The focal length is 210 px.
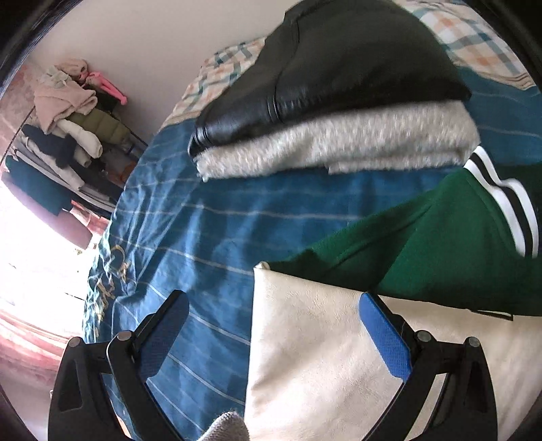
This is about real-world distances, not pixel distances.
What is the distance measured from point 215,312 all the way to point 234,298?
2.9 cm

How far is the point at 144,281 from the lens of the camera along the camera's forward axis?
0.296 m

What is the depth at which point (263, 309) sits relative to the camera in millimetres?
160

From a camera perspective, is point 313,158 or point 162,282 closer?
point 313,158

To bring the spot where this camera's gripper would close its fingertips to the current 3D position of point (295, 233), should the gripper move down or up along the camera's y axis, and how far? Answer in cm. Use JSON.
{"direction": "up", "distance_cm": 3.2}

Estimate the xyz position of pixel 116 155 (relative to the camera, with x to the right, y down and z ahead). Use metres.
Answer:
(-1.227, -0.588, 1.218)

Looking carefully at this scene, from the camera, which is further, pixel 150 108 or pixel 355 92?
pixel 150 108

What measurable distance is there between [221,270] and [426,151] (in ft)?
0.854

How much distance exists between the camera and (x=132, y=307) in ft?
0.962

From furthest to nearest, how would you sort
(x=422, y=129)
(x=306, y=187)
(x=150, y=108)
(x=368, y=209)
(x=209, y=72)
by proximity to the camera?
1. (x=150, y=108)
2. (x=209, y=72)
3. (x=306, y=187)
4. (x=368, y=209)
5. (x=422, y=129)

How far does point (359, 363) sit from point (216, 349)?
156mm

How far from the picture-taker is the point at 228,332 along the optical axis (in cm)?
20.0

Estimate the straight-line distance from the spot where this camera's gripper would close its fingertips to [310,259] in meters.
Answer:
0.058

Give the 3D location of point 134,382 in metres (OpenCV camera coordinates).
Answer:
(-0.042, 0.047, 0.040)

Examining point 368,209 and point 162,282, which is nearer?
point 368,209

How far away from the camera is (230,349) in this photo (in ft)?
0.634

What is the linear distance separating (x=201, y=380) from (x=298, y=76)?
34.4 centimetres

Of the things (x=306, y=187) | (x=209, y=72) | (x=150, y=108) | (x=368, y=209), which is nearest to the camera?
(x=368, y=209)

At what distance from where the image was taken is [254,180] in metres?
0.267

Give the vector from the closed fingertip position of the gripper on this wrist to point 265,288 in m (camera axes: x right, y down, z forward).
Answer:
(-0.006, 0.012, 0.033)

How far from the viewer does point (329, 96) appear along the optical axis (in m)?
0.146

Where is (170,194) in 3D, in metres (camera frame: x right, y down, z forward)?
(-0.187, -0.065, 0.346)

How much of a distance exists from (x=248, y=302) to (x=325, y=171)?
0.168 meters

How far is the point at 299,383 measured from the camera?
5.17 inches

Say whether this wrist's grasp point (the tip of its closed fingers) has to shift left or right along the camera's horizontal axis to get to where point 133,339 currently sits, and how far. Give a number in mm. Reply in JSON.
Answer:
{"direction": "left", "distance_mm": 55}

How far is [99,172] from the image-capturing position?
93.5cm

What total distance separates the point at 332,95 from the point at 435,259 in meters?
0.155
